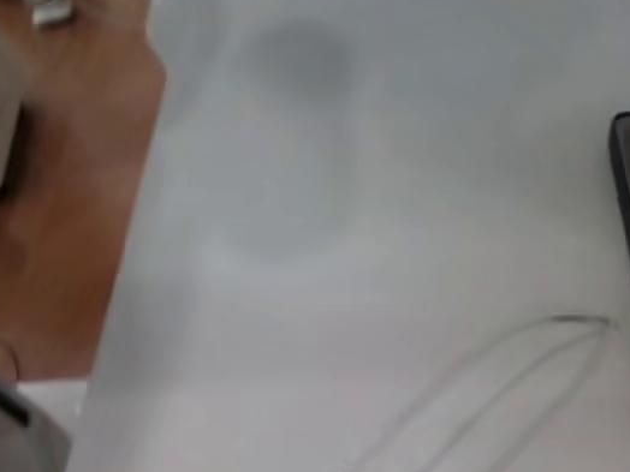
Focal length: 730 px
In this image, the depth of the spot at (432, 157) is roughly 37.9 centimeters.
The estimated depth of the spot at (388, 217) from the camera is 36.2 centimeters.
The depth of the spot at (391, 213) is 36.3 centimeters.
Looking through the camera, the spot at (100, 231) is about 126.4 centimeters away.
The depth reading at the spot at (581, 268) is 33.0 centimeters.
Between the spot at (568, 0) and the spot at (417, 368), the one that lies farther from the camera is the spot at (568, 0).
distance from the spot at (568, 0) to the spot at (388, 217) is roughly 19.1 centimeters
